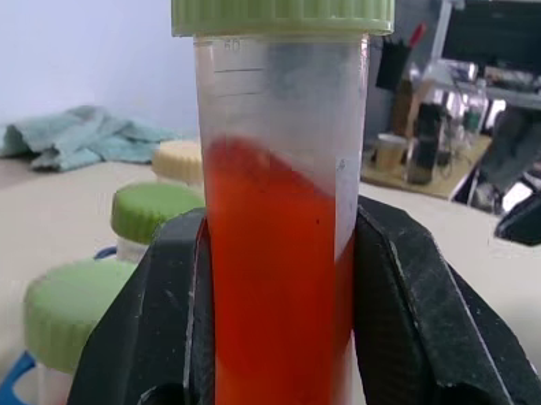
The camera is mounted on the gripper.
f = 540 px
which of the surface at column 165, row 286 and the surface at column 59, row 315 does the camera see from farther away
Answer in JSON.
Answer: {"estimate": "surface at column 59, row 315"}
Which is closer to where the photo was taken from, the surface at column 363, row 285 or the surface at column 58, row 108? Answer in JSON.
Answer: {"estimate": "surface at column 363, row 285"}
How far back from the lens is the surface at column 329, row 40 (inches)? Answer in JSON.
Answer: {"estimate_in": 3.0}
Camera distance of the surface at column 233, row 148 (inches)? Answer in JSON.
Answer: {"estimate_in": 3.2}
Quick one: depth of the surface at column 319, row 241 (inches)? Answer in JSON.
Answer: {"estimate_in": 3.2}
Kindly provide the distance between the surface at column 165, row 286 and the surface at column 319, row 241. In inches, please. Answer in JSON.
Answer: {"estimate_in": 1.0}
